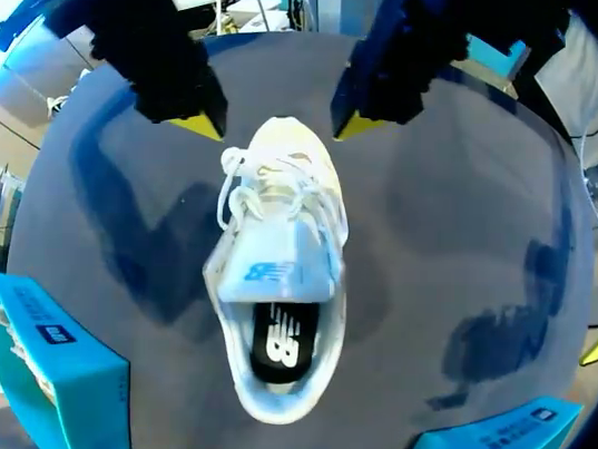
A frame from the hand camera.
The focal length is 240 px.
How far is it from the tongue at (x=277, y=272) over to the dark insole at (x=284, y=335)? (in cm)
9.6 centimeters
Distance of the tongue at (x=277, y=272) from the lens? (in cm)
12.7 centimeters
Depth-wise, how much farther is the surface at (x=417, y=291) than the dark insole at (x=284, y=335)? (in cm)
4.6 centimeters
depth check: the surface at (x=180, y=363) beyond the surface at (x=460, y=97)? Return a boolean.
false
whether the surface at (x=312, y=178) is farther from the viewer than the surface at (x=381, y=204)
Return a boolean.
false
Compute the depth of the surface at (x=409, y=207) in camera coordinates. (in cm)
26.1 centimeters
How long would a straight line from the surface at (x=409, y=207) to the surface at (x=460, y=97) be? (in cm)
27.2 centimeters
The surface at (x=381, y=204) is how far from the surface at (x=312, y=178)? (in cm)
11.2 centimeters
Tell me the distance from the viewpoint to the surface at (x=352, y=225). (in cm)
25.8 centimeters
